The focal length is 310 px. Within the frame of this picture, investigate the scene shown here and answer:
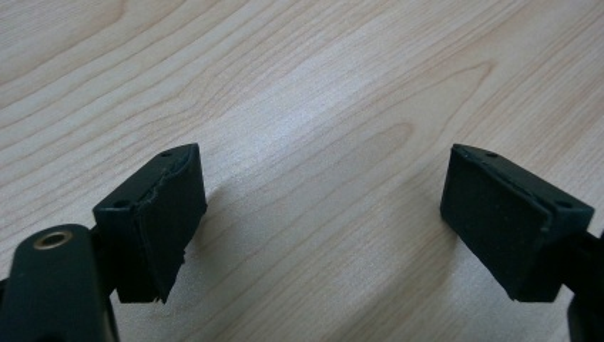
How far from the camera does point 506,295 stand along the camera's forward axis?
3.53 inches

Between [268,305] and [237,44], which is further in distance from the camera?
[237,44]

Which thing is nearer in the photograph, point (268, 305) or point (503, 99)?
point (268, 305)

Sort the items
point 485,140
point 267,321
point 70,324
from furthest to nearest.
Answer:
point 485,140, point 267,321, point 70,324

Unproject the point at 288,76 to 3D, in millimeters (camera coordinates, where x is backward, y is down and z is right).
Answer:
(-123, -37, -5)

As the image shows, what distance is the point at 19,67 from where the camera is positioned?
0.407 ft

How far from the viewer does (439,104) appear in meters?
0.117

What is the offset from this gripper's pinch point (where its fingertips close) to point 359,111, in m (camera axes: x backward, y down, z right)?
(-0.003, -0.029, 0.011)

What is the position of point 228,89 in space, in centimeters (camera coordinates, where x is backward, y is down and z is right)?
(-12.0, -3.2, -2.8)

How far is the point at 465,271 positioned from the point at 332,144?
5.8 centimetres

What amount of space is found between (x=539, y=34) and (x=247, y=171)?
0.138m

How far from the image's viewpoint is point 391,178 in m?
0.105

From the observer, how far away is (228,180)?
10.4 cm

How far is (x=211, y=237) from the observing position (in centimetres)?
9.7

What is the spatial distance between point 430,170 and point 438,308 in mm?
44

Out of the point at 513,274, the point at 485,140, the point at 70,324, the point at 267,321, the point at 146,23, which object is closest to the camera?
the point at 70,324

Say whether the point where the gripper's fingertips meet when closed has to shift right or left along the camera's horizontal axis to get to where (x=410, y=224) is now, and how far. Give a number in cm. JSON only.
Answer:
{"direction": "right", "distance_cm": 2.5}

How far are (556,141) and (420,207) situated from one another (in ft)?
0.193

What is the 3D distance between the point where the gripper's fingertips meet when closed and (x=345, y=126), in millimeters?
24

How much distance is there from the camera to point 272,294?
3.54 inches

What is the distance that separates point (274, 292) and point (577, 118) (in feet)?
0.417

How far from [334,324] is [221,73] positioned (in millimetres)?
99

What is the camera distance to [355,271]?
3.64 inches

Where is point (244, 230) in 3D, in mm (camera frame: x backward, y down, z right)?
(-98, 19, -18)

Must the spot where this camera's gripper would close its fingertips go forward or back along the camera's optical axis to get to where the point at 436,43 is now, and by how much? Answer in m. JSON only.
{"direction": "forward", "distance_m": 0.018}

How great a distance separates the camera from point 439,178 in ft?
0.345

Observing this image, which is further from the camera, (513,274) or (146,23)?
(146,23)
